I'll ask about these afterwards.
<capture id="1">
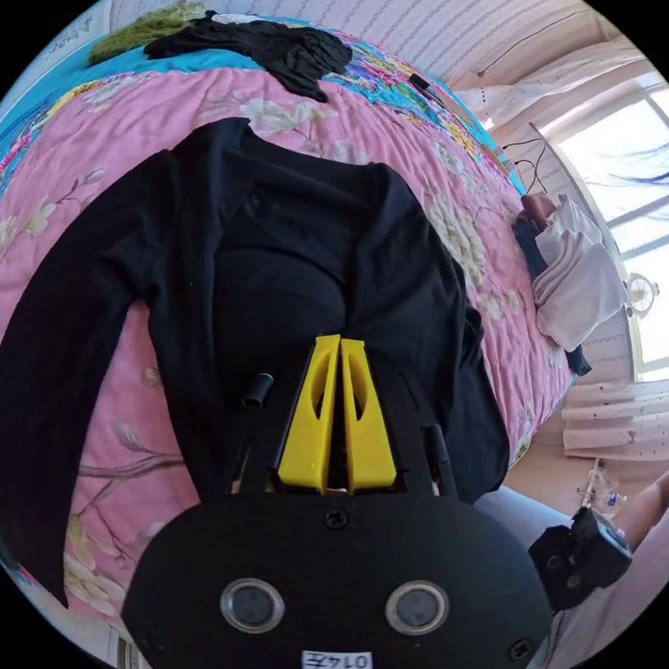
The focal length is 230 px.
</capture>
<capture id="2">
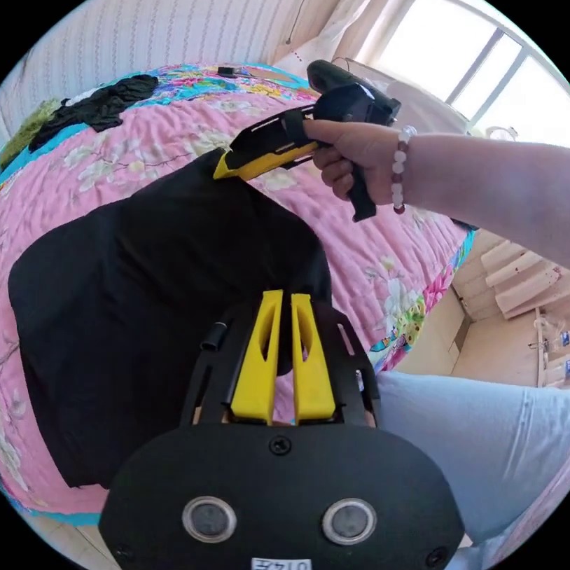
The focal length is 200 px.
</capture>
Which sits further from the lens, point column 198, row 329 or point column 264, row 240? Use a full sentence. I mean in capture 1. Comparing how far point column 264, row 240 and point column 198, row 329 are from the camera, the farther is point column 264, row 240.
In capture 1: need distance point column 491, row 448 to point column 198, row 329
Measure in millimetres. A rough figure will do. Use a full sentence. Taking depth into account, point column 491, row 448 and point column 198, row 329 are 539 mm apart.
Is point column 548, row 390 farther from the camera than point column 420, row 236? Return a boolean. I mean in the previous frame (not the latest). True
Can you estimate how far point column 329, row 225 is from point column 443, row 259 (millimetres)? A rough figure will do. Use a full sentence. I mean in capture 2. distance from point column 443, row 259 to point column 329, row 225 is roughly 465 mm
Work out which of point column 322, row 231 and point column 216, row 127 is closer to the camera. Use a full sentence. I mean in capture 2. The nearer to the camera, of point column 322, row 231 and point column 216, row 127, is point column 322, row 231.
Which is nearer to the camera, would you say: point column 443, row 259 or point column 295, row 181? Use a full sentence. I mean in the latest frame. Comparing point column 443, row 259 and point column 295, row 181, the smaller distance from the camera belongs to point column 295, row 181.
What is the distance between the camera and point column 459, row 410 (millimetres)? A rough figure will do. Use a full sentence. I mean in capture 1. Measured from the camera, point column 459, row 410 is 351 mm away.
